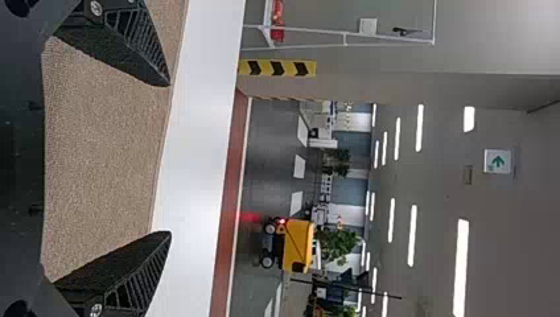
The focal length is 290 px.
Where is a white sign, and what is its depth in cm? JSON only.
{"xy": [497, 156], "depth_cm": 273.8}
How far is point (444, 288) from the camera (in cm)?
422.8
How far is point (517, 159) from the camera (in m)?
2.725
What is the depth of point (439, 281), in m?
4.444
